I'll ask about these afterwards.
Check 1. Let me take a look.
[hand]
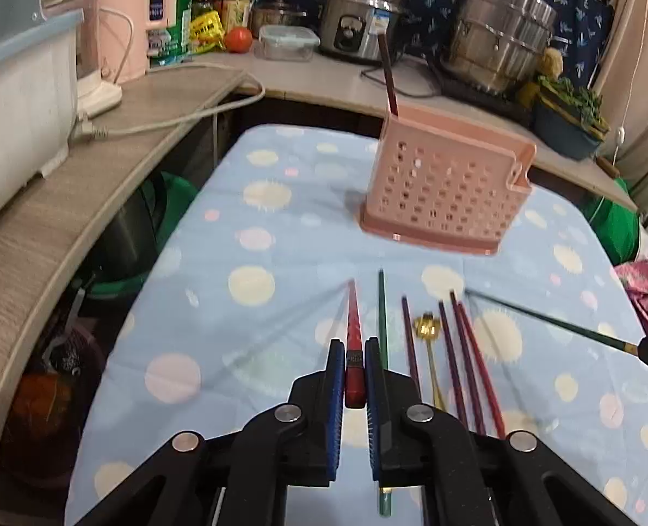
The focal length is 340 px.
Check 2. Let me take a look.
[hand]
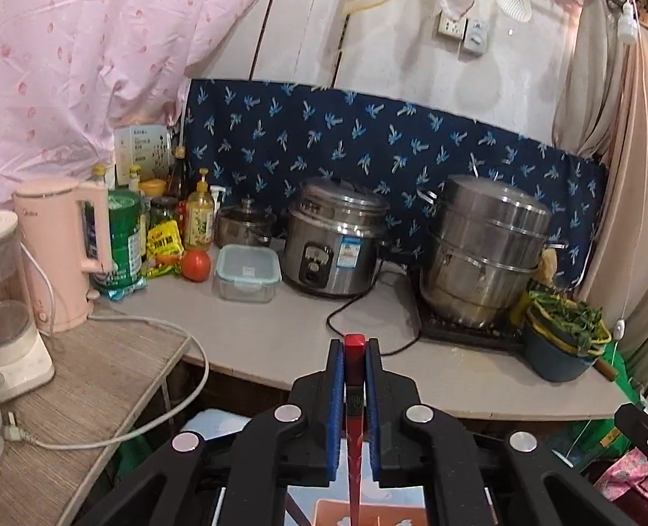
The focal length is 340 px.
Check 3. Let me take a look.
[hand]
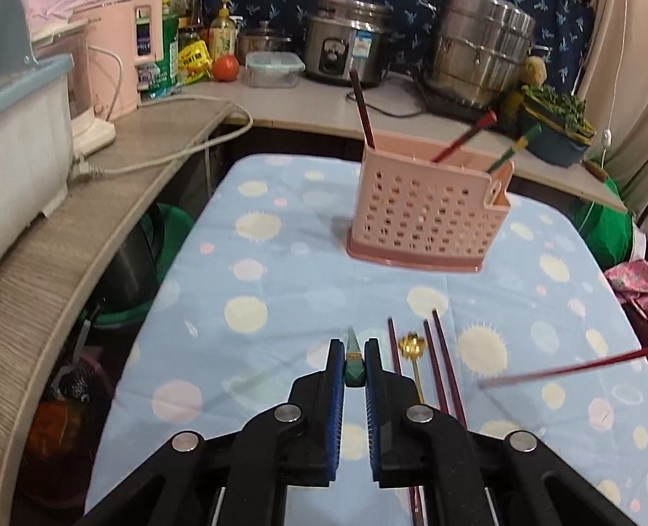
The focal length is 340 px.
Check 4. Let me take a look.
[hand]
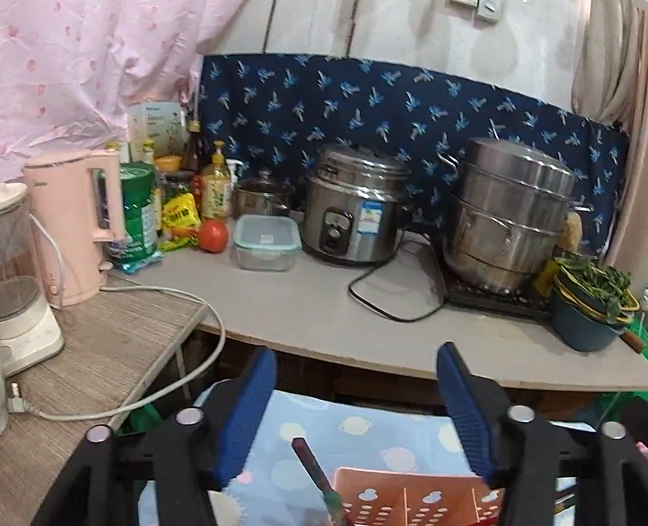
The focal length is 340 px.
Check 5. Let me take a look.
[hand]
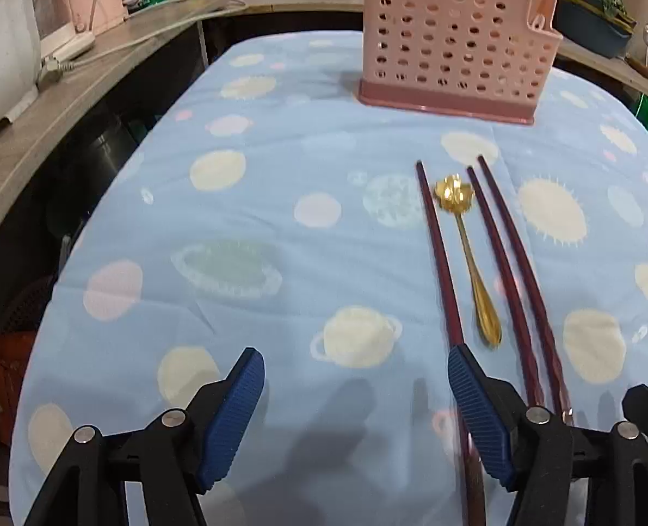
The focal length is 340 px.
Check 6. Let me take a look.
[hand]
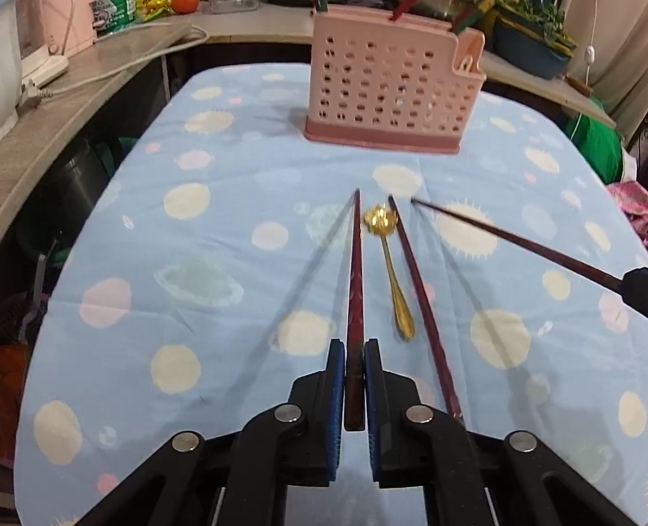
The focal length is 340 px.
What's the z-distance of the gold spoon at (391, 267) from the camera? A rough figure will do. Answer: I'd estimate 257 millimeters.
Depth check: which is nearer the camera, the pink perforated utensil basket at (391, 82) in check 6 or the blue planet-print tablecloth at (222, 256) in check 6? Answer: I'd say the blue planet-print tablecloth.
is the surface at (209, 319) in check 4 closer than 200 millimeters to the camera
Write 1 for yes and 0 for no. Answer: 0
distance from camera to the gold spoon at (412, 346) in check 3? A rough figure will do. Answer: 319 millimeters from the camera.
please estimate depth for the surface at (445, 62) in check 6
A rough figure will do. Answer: Roughly 269 millimeters.
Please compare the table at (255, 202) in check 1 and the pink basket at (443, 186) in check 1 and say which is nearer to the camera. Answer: The nearer one is the pink basket.
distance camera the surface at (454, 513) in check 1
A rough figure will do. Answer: The surface at (454, 513) in check 1 sits about 45 millimeters away.
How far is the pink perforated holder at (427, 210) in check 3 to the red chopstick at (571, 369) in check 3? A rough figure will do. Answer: Around 266 millimeters, point to point.
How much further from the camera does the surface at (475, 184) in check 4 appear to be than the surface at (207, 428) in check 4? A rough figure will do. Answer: About 568 millimeters.
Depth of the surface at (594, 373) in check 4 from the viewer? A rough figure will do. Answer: Approximately 505 millimeters.
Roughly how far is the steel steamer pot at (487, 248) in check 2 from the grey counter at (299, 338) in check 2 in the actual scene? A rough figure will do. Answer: Approximately 433 millimeters.
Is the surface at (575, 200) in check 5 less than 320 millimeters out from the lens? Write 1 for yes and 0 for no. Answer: 1
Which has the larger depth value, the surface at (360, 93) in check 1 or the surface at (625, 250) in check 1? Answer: The surface at (625, 250) in check 1 sits farther back.
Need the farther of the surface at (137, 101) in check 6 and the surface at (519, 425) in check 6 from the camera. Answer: The surface at (137, 101) in check 6, I'd say.
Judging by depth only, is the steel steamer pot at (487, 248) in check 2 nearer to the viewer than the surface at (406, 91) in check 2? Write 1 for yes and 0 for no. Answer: 1
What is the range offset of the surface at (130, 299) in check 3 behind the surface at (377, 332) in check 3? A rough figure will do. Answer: Around 200 millimeters, I think.
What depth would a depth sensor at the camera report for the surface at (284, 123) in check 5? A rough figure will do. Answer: It's about 274 millimeters away.
